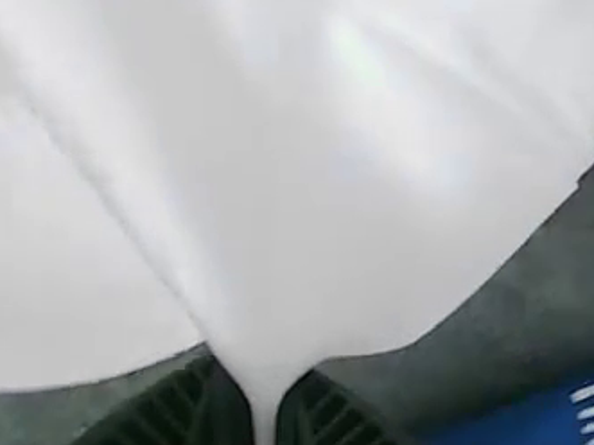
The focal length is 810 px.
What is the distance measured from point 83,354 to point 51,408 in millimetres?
25

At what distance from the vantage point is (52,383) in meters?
0.223

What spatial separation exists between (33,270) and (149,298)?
0.101ft

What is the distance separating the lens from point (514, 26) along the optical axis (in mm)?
186

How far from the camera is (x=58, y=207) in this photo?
0.679ft

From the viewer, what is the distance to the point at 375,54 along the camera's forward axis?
18.4cm

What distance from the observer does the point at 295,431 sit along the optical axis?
11.5cm

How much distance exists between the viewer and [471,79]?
187mm

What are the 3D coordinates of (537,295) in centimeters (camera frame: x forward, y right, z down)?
(22.7, 6.8, 2.1)

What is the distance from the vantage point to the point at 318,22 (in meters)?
0.184

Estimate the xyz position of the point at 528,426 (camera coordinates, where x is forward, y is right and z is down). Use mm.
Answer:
(220, 64, 56)

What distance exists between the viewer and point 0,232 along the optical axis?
209mm

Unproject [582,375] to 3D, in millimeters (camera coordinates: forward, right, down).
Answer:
(235, 84, 45)

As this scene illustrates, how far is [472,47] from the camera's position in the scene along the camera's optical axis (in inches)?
7.33

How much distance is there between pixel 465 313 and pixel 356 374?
1.47 inches

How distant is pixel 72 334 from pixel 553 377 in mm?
141
